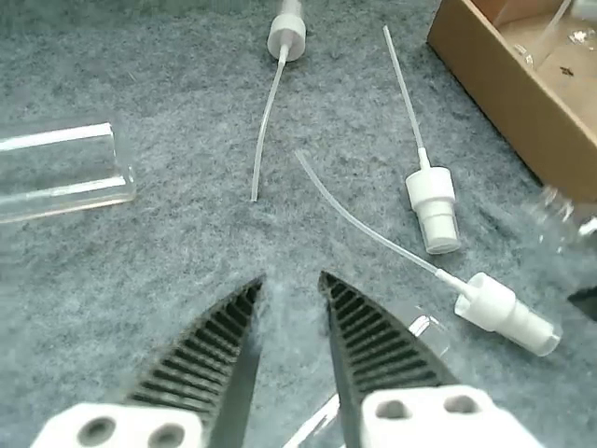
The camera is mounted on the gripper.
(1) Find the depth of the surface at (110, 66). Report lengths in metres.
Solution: Maybe 0.249 m.
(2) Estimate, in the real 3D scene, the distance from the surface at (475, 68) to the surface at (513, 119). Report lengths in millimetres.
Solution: Somewhere around 40 mm.
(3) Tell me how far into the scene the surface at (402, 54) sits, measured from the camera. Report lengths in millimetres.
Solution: It's roughly 282 mm from the lens.
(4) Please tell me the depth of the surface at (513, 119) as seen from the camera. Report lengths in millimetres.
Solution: That's 244 mm.
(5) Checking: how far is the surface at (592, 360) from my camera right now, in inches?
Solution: Its depth is about 7.8 in.
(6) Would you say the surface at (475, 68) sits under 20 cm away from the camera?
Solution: no
